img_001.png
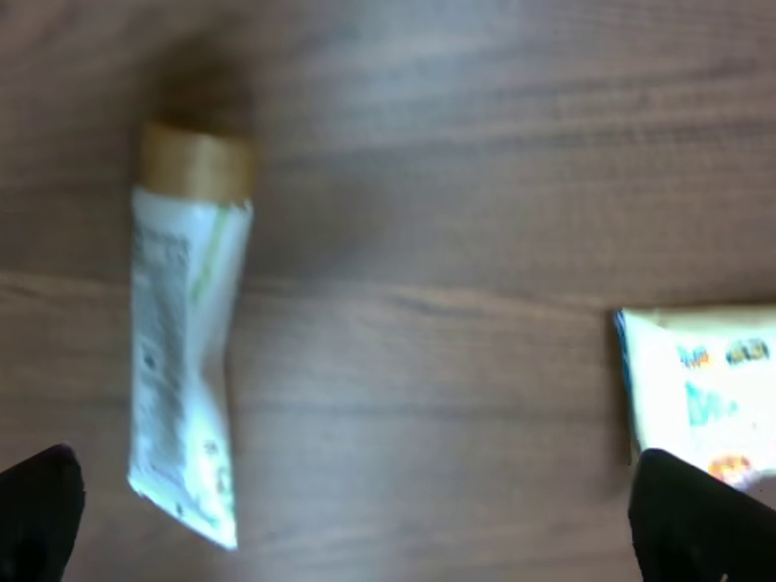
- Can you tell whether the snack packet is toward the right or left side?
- Right
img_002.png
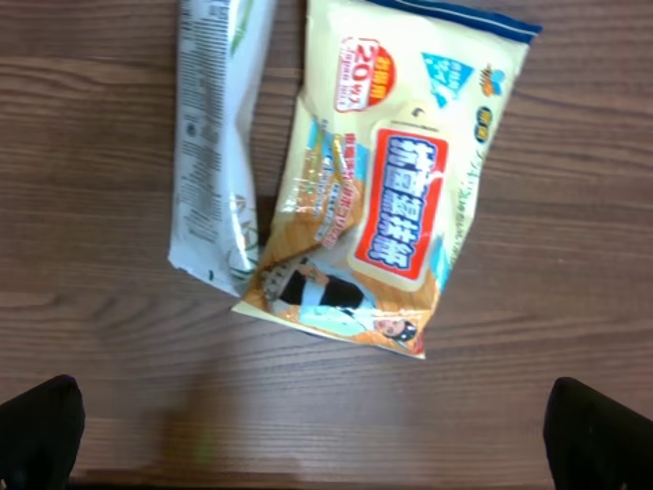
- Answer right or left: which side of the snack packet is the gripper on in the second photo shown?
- Right
